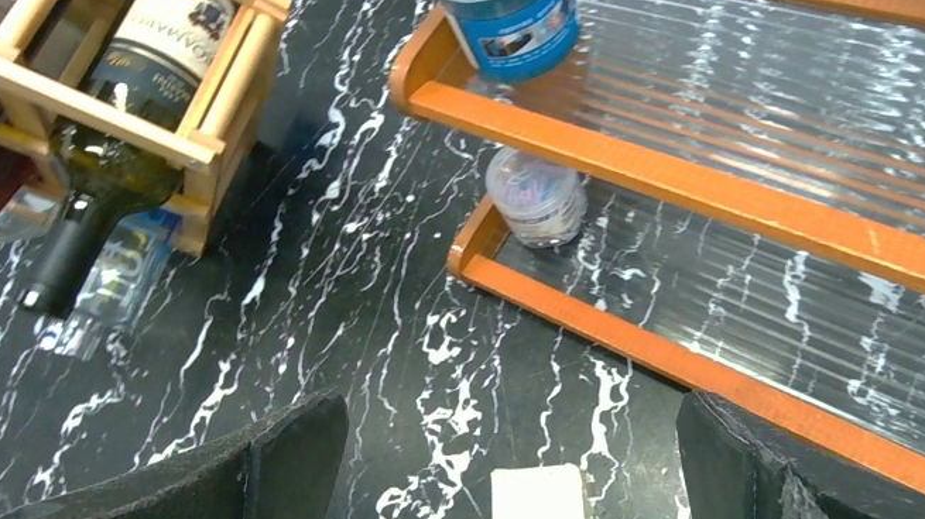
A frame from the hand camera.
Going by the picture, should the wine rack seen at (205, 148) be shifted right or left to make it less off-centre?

Right

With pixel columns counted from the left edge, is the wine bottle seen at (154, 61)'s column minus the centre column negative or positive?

Negative

